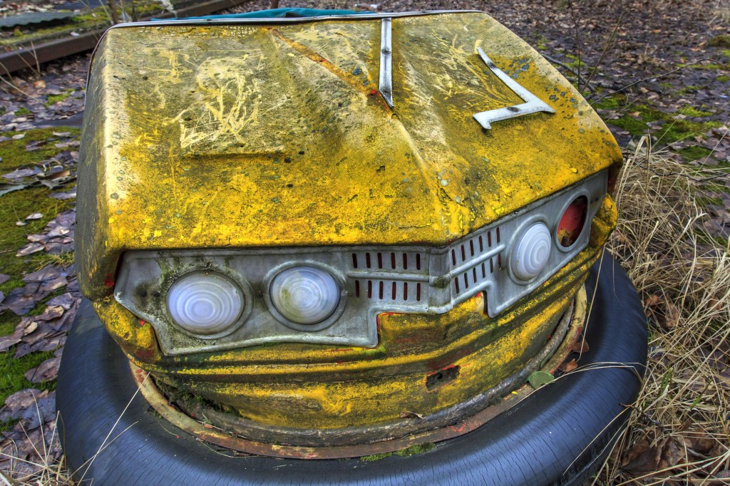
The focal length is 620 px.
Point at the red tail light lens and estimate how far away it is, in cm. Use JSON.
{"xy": [572, 221], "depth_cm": 112.4}
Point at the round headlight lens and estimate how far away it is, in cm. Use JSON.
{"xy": [204, 303], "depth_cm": 90.2}
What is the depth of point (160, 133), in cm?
98.8
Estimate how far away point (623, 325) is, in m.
1.290
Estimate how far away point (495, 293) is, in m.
0.992
